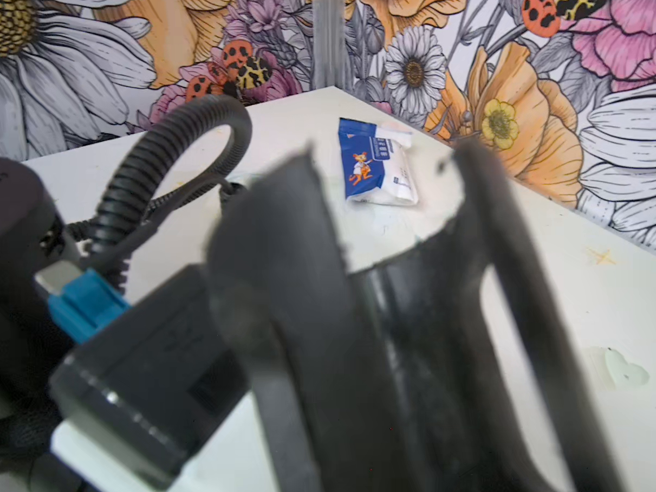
(1) With the surface at 653,91 as zero, what's the depth of the surface at 88,65?
Solution: Along the optical axis, the surface at 88,65 lies beyond the surface at 653,91 by 17.0 cm.
(2) Pick the farther one: the surface at 278,12 or the surface at 494,153.
Solution: As for the surface at 278,12 and the surface at 494,153, the farther away is the surface at 278,12.
(3) What depth would a depth sensor at the camera report for the surface at 175,94?
Solution: The depth of the surface at 175,94 is 57.7 cm.
(4) What distance is the surface at 641,35 from the camera at?
Solution: The surface at 641,35 lies at roughly 32.5 cm from the camera.
